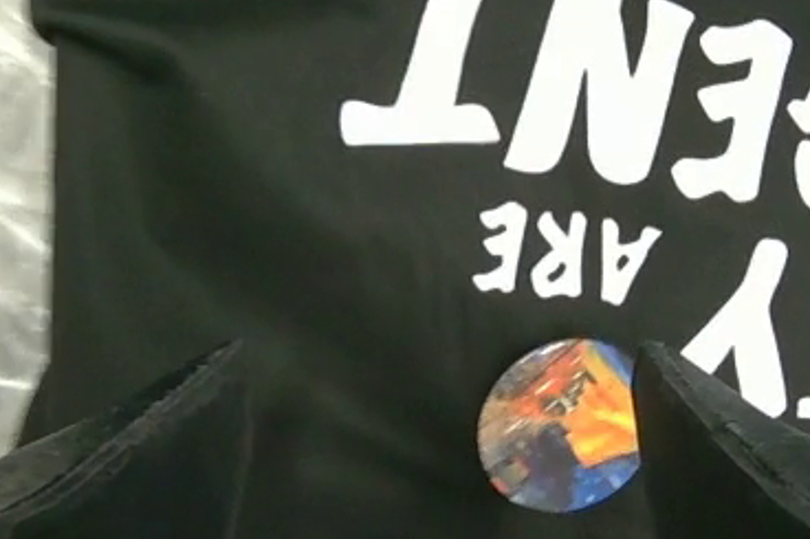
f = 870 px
forward distance from the fingertips along the tool axis to the clothing at (480, 47):
7.9 cm
the clothing at (480, 47) horizontal offset from tool tip:
0.7 cm right
